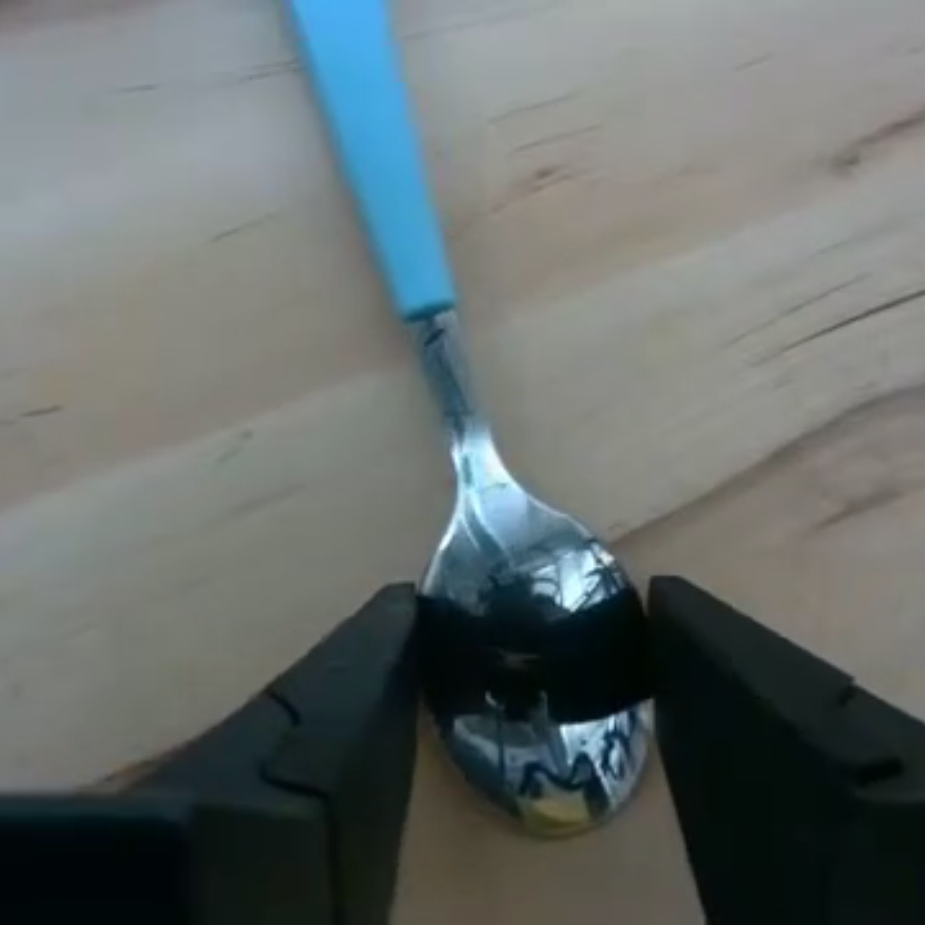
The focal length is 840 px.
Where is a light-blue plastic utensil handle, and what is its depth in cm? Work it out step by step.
Location: (378, 170)
Endpoints: (342, 163), (417, 145)
Size in pixels = √((417 - 342)² + (163 - 145)²) = 77 px
Physical size ≈ 1.1 cm
Depth = focal length · physical size / size in pixels = 840 · 1.1 / 77 = 12.0 cm
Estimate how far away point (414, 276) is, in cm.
11.4
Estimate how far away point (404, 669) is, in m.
0.088
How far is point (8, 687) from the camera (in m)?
0.109
